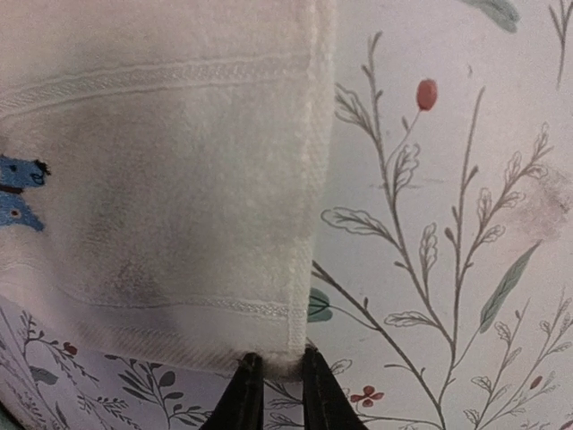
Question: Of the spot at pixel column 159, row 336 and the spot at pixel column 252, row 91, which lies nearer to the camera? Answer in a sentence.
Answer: The spot at pixel column 252, row 91 is closer to the camera.

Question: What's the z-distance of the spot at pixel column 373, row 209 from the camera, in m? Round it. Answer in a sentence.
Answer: It's 0.08 m away.

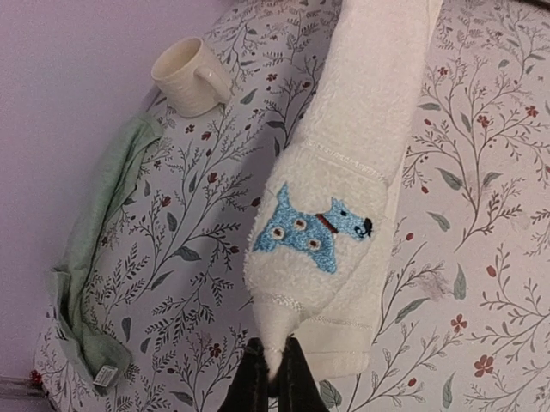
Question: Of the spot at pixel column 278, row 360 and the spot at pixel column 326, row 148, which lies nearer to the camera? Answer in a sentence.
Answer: The spot at pixel column 278, row 360 is closer to the camera.

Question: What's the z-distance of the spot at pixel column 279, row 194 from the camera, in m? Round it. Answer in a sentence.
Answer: It's 0.12 m away.

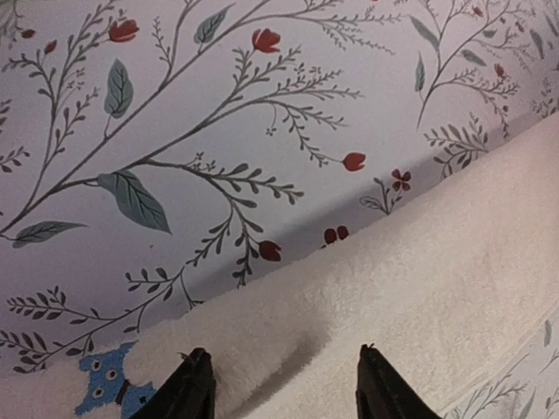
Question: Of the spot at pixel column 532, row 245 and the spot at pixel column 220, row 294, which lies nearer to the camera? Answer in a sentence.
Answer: The spot at pixel column 220, row 294 is closer to the camera.

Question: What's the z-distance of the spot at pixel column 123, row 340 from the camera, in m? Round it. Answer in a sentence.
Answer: It's 0.12 m away.

